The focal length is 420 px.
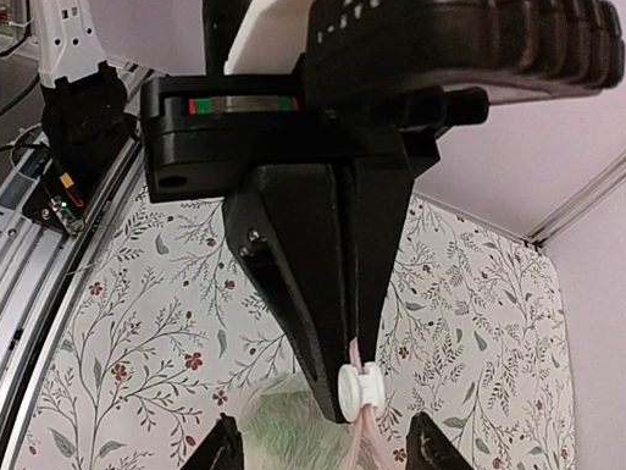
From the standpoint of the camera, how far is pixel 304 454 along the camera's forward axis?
383mm

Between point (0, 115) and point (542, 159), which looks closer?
point (0, 115)

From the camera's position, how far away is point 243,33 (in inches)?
3.67

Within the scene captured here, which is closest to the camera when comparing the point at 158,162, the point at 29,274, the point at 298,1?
the point at 298,1

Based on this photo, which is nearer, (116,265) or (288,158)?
(288,158)

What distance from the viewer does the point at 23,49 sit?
0.52 meters

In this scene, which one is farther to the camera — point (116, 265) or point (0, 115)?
point (0, 115)

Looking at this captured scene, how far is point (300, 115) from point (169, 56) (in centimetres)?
58.5

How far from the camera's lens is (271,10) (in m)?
0.08

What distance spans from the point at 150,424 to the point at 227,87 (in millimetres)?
356

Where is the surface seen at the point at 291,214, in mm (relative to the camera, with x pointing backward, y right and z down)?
(-104, -5, -5)

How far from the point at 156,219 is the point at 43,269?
0.484 feet

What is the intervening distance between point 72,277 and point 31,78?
0.34 meters

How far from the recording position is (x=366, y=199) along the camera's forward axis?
111 mm

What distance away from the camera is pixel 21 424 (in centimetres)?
29.8

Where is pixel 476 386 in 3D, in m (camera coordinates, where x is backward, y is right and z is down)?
(-0.500, 0.216, 0.203)

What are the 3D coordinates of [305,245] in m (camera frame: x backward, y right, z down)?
(-0.106, -0.002, 0.003)

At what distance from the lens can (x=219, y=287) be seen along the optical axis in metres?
0.45

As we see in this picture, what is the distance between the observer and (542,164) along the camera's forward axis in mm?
624

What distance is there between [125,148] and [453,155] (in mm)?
498

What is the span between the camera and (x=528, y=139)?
1.940ft

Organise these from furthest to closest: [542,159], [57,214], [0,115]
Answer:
[542,159]
[0,115]
[57,214]

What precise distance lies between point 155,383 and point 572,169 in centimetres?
70.4
